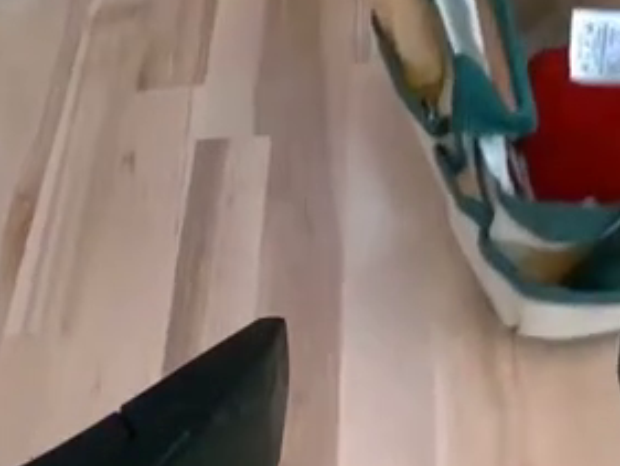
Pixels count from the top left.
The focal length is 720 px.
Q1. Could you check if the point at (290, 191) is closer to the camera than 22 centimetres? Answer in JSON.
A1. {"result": false}

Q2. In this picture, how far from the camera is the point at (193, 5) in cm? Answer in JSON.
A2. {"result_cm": 47.0}

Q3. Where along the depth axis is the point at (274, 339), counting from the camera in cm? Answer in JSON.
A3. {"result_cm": 9.9}

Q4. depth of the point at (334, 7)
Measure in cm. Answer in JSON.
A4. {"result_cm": 44.5}

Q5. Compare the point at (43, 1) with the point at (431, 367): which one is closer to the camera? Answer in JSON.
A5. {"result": "point at (431, 367)"}

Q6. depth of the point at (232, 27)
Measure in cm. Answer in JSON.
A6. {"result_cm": 45.4}

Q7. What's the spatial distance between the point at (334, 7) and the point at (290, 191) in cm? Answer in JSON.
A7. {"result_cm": 13.2}

